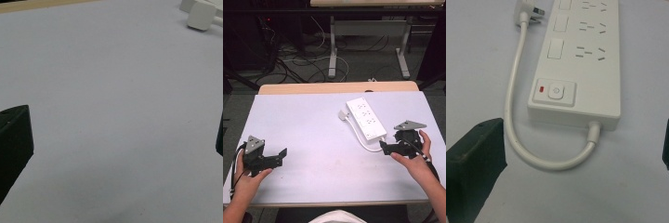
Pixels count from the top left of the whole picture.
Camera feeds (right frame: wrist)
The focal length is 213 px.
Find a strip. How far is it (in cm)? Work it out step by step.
Pixel: (579, 62)
Edges: (537, 65), (619, 65)
Span in the image = 619 - 537 = 82 px
Actual span ≈ 8.4 cm
Distance from the camera = focal length · actual span / span in the image = 213 · 8.4 / 82 = 21.8 cm
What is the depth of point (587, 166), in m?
0.188
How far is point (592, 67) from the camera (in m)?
0.215
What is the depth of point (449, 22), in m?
0.281
